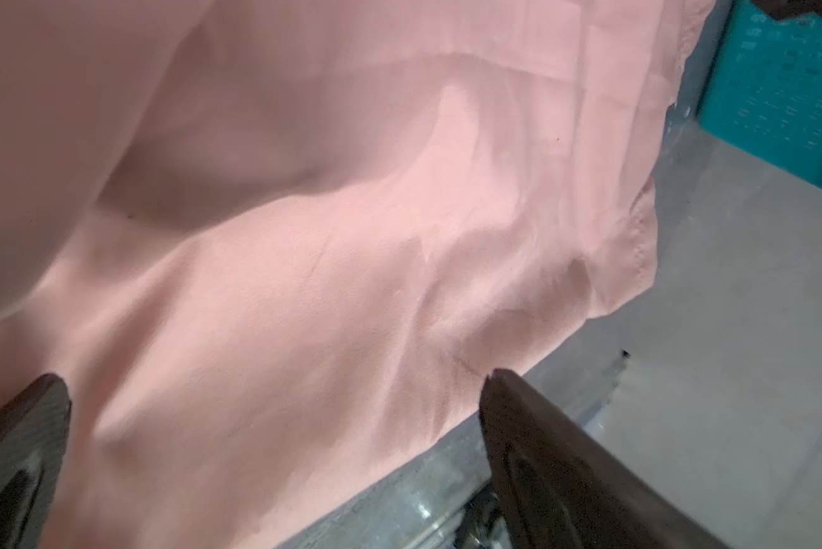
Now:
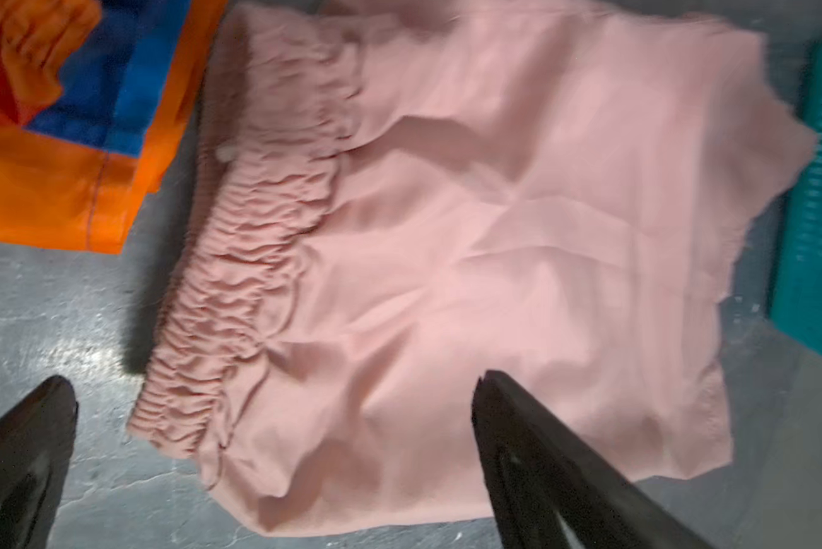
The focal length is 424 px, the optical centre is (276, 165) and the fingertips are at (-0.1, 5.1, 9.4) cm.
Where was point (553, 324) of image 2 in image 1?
[468, 181]
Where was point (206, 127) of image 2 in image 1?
out of view
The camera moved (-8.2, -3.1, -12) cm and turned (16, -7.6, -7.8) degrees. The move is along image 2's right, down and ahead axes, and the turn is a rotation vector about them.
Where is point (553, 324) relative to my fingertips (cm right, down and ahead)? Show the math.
Same point in image 1: (468, 181)
Lens distortion: small, but non-square pixels can throw off triangulation
Estimated depth ≈ 28.3 cm
Right of the camera ≈ 18.5 cm
Down from the camera ≈ 10.0 cm
From the fingertips = (right, down, depth) − fingertips = (18.5, 10.0, 28.3) − (-0.1, 5.1, 9.4) = (18.6, 4.9, 18.9) cm
Between the fingers? no
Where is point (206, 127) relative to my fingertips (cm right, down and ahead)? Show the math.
Same point in image 1: out of view, so can't triangulate
Estimated depth ≈ 16.1 cm
Right of the camera = (x − centre x) × depth ÷ focal length = (206 − 276) × 16.1 ÷ 424 = -2.7 cm
Down from the camera = (y − centre y) × depth ÷ focal length = (127 − 165) × 16.1 ÷ 424 = -1.4 cm
From the fingertips = (right, down, depth) − fingertips = (-2.7, -1.4, 16.1) − (-0.1, 5.1, 9.4) = (-2.6, -6.5, 6.7) cm
Between the fingers? no
